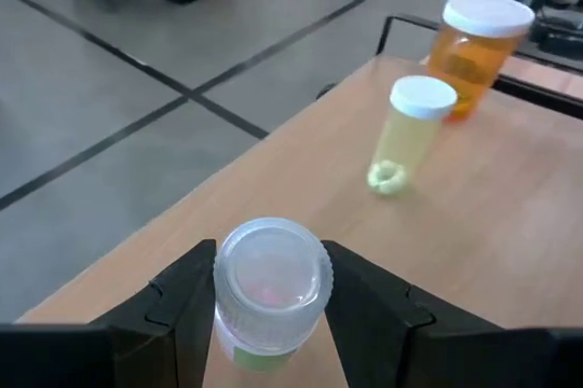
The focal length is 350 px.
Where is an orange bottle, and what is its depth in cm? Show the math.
Position in the image: (477, 49)
Opposite edges: (439, 30), (499, 70)
Size in pixels = sqrt((499 - 439)^2 + (70 - 30)^2) = 72 px
Physical size: about 4.3 cm
Distance from the camera = focal length * physical size / size in pixels = 350 * 4.3 / 72 = 20.9 cm
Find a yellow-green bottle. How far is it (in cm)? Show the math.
Position in the image: (411, 134)
Opposite edges: (371, 186), (433, 78)
Size in pixels = sqrt((433 - 371)^2 + (186 - 78)^2) = 125 px
Physical size: about 6.1 cm
Distance from the camera = focal length * physical size / size in pixels = 350 * 6.1 / 125 = 17.1 cm
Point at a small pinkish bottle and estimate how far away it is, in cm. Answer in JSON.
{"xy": [271, 282], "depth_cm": 9.3}
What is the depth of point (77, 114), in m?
1.88
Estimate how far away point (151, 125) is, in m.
1.81
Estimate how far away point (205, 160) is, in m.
1.62
